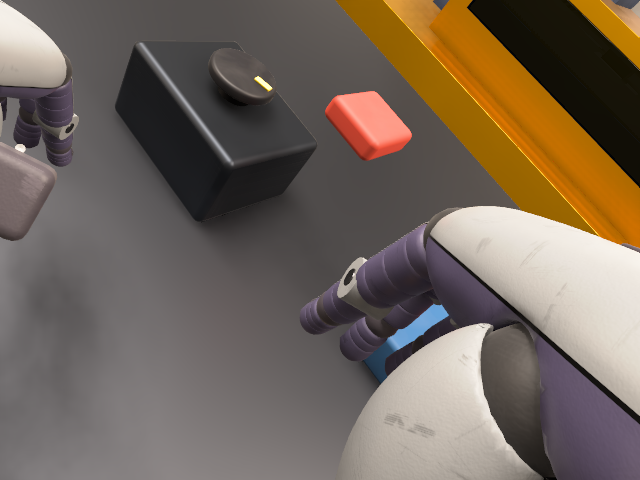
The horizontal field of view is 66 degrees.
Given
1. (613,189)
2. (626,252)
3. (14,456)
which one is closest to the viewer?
(626,252)

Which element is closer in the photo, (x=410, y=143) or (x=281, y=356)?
(x=281, y=356)

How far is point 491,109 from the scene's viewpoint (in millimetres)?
1526

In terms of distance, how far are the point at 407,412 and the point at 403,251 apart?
0.072 m

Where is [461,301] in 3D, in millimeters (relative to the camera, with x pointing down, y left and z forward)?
(13, -30, 102)

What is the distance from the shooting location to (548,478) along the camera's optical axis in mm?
80

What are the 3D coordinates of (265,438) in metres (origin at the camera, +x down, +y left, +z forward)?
(0.159, 0.044, 0.392)

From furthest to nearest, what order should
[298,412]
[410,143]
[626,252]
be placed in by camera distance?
1. [410,143]
2. [298,412]
3. [626,252]

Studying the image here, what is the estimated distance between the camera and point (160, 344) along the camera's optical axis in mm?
391

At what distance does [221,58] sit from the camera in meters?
0.454

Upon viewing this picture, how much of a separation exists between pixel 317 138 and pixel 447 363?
2.035ft

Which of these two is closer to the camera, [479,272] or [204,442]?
[479,272]

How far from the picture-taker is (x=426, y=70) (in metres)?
1.564

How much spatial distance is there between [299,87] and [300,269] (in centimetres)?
33.7

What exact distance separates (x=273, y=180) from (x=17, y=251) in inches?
9.38

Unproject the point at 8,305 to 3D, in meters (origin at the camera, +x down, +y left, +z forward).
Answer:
(0.047, 0.222, 0.349)

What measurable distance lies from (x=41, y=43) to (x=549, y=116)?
5.174ft

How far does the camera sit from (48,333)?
352 mm

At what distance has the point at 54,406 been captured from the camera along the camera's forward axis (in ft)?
1.076

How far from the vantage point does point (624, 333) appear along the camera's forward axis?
6.2 centimetres

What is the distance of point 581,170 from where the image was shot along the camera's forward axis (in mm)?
1508
